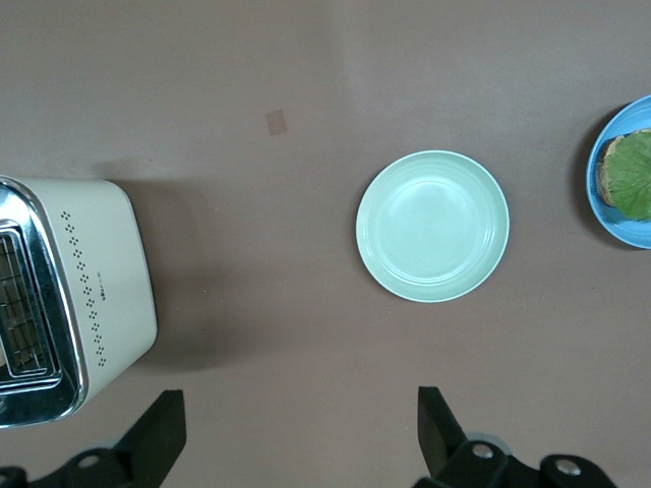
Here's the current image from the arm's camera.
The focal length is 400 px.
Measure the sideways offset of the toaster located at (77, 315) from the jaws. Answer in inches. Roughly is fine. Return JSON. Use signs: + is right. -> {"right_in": -9}
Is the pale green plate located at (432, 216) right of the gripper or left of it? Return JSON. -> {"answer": "right"}
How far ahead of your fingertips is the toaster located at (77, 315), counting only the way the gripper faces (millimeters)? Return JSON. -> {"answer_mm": 222}
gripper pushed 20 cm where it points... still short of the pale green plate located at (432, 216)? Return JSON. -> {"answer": true}
